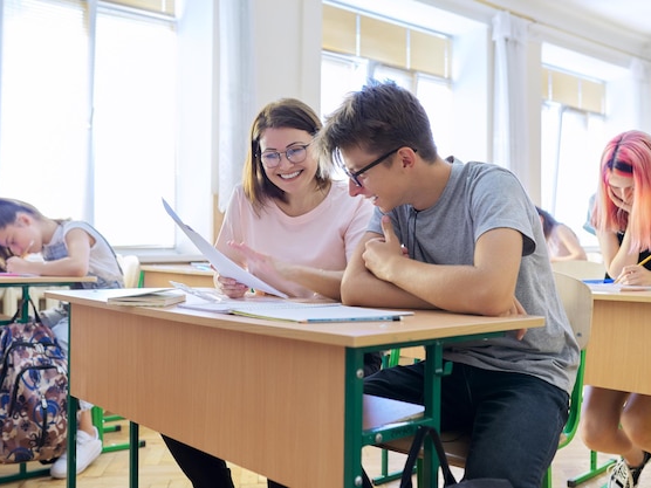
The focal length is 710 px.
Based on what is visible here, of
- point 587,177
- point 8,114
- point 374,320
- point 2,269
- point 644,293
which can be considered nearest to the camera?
point 374,320

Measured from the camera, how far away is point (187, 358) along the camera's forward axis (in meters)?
1.39

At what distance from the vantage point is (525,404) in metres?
1.27

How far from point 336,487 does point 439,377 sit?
245mm

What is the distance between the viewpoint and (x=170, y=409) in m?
1.45

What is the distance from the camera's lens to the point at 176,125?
442 cm

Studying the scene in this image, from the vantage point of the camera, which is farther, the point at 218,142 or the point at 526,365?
the point at 218,142

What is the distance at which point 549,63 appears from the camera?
6971mm

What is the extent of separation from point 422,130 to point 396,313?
1.24 feet

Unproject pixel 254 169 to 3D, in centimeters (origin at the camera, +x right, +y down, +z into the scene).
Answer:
(-19, -20, 193)

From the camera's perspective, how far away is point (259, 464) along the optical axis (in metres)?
1.21

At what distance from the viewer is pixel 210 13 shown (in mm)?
4156

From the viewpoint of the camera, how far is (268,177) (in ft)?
6.21

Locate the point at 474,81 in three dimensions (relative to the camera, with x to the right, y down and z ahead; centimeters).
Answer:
(125, -136, 594)

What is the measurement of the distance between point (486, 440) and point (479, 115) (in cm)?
498

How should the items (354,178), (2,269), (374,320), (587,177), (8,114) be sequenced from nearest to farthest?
(374,320) → (354,178) → (2,269) → (8,114) → (587,177)

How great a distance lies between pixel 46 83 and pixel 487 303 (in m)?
3.23

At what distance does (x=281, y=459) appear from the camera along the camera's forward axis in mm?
1155

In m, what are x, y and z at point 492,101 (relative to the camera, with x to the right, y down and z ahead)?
(1.38, -1.19, 5.89)

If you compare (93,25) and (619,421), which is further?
(93,25)

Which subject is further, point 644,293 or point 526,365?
point 644,293

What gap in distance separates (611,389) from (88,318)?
156 cm

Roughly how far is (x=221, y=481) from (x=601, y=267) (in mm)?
1937
